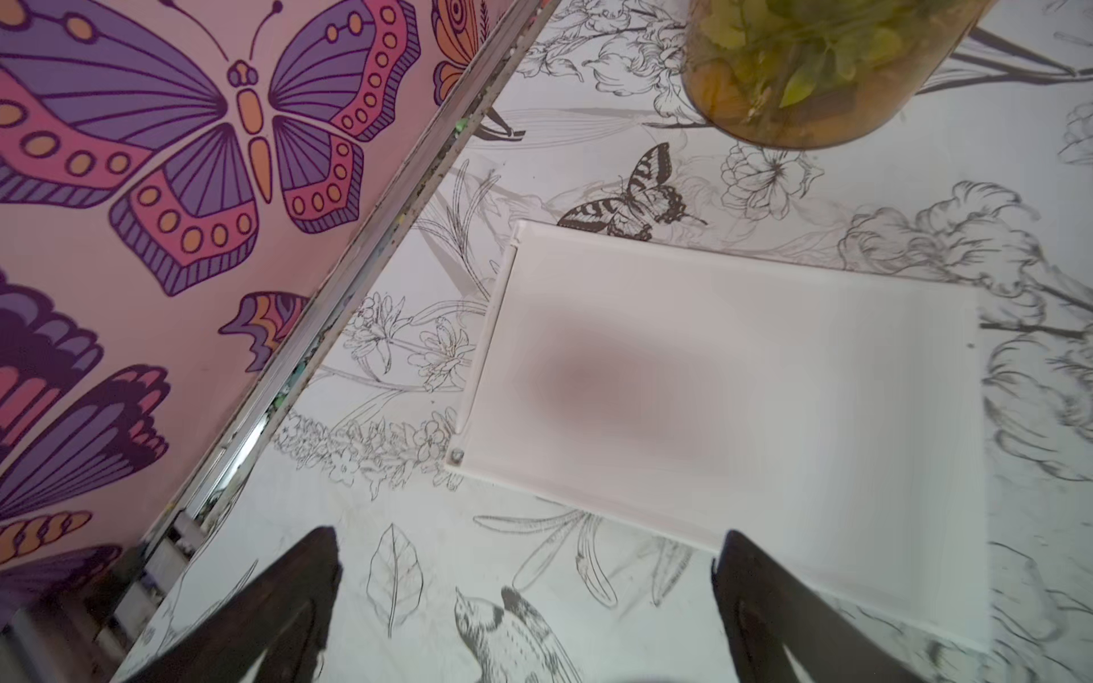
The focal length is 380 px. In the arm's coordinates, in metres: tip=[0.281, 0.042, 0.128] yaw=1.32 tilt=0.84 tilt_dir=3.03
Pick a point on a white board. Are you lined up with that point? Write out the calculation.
White board: pixel (739, 383)
Spot straight below the gripper: (563, 516)
Gap right in the image ~ 0.101 m
Gap up in the image ~ 0.063 m
Image right, in the arm's axes = (cos(yaw), sin(yaw)) = (cos(1.32), sin(1.32)) = (0.248, 0.969)
Image up, in the arm's axes = (-sin(yaw), cos(yaw)) = (-0.969, 0.248)
Move = gap right * image right + gap up * image up = 0.101 * (0.248, 0.969) + 0.063 * (-0.969, 0.248) = (-0.036, 0.113) m
Target = tip + move = (0.281, 0.042) + (-0.036, 0.113) = (0.245, 0.155) m
Distance to move = sqrt((-0.036)**2 + 0.113**2) = 0.119 m
Lined up (within 0.02 m)? 0.119 >= 0.02, so no
